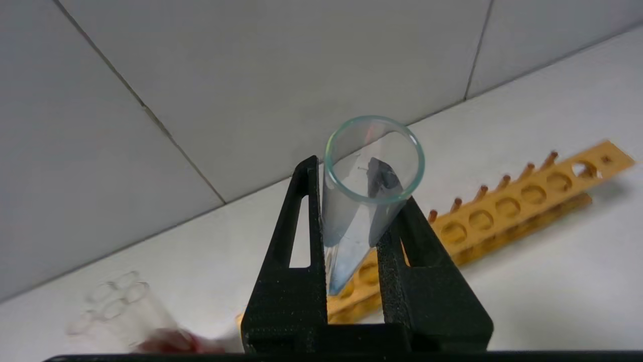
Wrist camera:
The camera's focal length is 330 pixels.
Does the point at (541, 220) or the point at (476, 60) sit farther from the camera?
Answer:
The point at (476, 60).
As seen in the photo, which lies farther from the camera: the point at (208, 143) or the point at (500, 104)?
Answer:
The point at (500, 104).
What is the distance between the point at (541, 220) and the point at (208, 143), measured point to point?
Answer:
40.9 cm.
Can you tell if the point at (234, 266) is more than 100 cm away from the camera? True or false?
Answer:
False.
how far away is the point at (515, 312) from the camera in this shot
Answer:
34.4 cm.
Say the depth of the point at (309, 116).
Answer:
41.6 cm.
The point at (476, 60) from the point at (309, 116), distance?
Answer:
25.5 cm.
